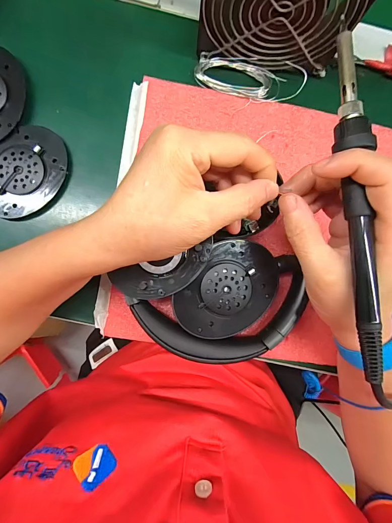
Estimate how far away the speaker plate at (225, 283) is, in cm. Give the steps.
Opposite edges: (263, 246), (192, 335)
Physical span ≈ 9.2 cm
Apparent span = √((263 − 192)² + (335 − 246)²) = 114 px
Focal length ≈ 290 px
Depth = focal length × physical span ÷ apparent span = 290 × 9.2 ÷ 114 = 23.4 cm
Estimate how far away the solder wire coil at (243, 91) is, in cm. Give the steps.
Opposite edges: (193, 72), (304, 87)
Physical span ≈ 10.1 cm
Apparent span = √((304 − 193)² + (87 − 72)²) = 112 px
Depth = focal length × physical span ÷ apparent span = 290 × 10.1 ÷ 112 = 26.2 cm
